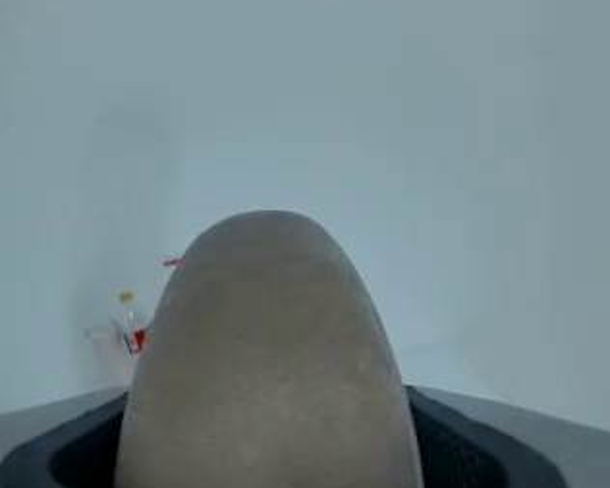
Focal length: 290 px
Q: Let me know the depth of the spot at pixel [195, 87]. A rough figure will do.
A: 21 inches
Q: Give me the depth of the spot at pixel [180, 49]. A rough figure will do.
A: 21 inches
Q: Give the 3D distance separating the spot at pixel [195, 87] and the spot at pixel [101, 328]. A rough figure will do.
A: 23 inches
Q: What's the depth to the spot at pixel [543, 267]? A rough figure will do.
A: 22 inches
Q: Can you tell how far the spot at pixel [516, 286] is from the camera? A rough figure will do.
A: 22 inches
Q: Between the spot at pixel [537, 209] and the spot at pixel [253, 114], how far is it? A rough figure will do.
A: 24 inches
